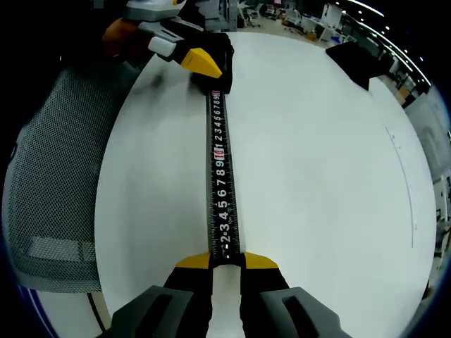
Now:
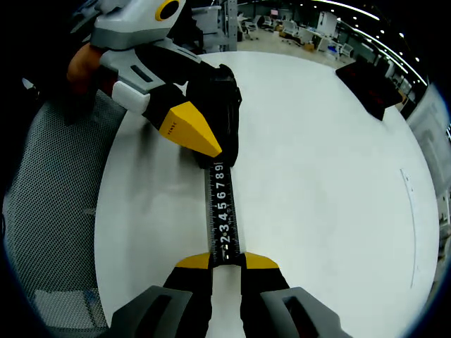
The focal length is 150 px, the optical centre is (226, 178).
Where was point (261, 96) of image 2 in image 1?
[253, 60]
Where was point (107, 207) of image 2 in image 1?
[121, 132]
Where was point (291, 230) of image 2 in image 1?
[275, 137]
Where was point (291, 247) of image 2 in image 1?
[276, 149]
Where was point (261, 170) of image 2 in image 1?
[249, 99]
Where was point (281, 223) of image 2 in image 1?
[266, 131]
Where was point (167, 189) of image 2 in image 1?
[176, 112]
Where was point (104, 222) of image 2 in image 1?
[116, 143]
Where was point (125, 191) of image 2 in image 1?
[139, 118]
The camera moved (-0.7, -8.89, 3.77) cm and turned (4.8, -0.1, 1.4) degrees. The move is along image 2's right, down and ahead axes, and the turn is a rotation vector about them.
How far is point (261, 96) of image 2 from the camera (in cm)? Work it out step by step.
Match in image 1: (253, 60)
Lens distortion: too large to triangulate
Depth ~ 21.4 cm
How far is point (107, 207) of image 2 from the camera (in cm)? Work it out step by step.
Match in image 1: (121, 132)
Lens distortion: too large to triangulate
Depth ~ 14.7 cm
